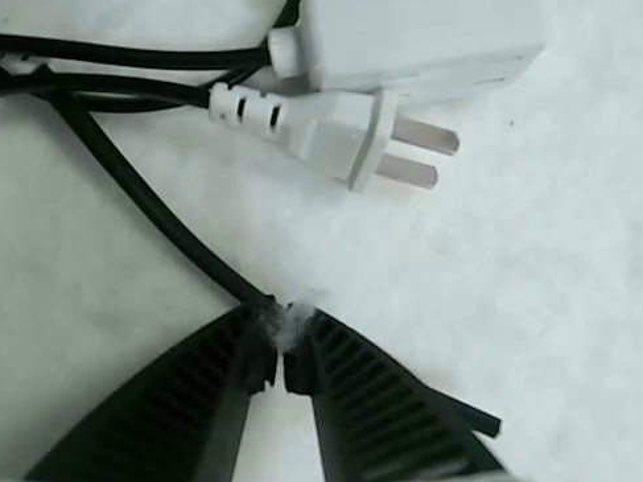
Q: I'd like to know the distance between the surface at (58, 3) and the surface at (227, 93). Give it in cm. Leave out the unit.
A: 4.7
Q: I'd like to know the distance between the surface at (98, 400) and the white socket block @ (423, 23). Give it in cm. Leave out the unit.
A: 10.9
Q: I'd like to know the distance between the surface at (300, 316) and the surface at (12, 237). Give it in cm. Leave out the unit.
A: 6.8
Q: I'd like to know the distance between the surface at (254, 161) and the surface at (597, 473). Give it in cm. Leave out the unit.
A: 10.9
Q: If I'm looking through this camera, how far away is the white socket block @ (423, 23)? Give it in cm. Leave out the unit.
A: 12.8
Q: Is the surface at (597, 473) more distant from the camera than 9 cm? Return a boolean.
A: true
